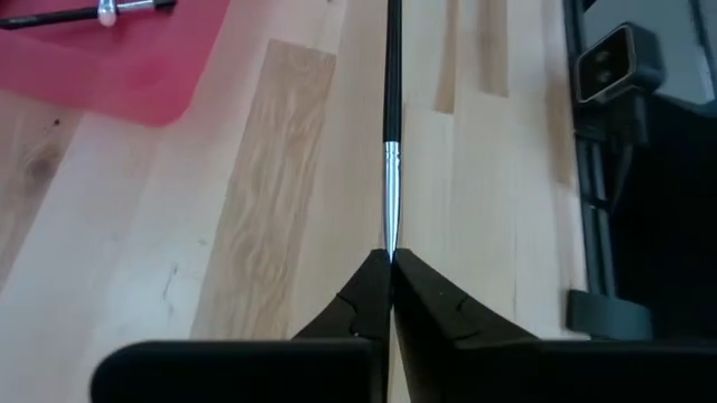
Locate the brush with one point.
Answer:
(391, 134)

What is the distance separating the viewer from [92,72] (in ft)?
0.701

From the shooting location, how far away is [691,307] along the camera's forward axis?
0.857 feet

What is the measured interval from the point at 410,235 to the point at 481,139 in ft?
0.305

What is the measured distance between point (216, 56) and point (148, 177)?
9.2 centimetres

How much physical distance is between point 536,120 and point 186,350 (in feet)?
0.971

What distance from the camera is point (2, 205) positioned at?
0.184 m

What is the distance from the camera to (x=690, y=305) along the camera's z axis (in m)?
0.262

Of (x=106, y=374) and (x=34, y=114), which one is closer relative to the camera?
(x=106, y=374)

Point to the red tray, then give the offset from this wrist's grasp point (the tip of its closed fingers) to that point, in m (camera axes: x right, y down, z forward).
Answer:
(134, 78), offset (-0.148, -0.096, 0.109)

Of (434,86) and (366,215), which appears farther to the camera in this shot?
(434,86)

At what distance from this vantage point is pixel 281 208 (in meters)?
0.214

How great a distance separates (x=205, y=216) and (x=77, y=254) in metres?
0.064

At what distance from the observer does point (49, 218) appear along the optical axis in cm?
18.6

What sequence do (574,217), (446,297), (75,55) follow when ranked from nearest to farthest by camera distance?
1. (446,297)
2. (75,55)
3. (574,217)

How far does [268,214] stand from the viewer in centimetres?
21.1

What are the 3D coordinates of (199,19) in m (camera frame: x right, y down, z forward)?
(-0.108, -0.124, 0.241)

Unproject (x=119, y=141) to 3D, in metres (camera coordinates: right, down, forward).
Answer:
(-0.139, -0.036, 0.206)

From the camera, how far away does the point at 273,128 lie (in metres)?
0.229
